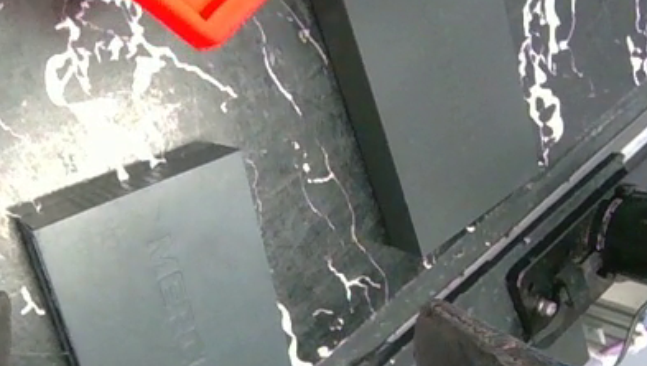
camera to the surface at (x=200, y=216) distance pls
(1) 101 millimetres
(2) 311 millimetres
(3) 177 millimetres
2
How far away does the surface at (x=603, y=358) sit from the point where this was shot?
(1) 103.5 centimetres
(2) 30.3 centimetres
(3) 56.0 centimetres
3
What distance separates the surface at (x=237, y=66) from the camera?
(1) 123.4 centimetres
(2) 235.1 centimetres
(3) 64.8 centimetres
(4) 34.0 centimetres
4
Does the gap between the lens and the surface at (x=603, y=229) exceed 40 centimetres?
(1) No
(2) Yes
2
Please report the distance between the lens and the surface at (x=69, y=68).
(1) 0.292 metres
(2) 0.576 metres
1
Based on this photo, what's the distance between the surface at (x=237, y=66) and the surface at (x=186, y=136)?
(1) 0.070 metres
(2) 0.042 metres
2
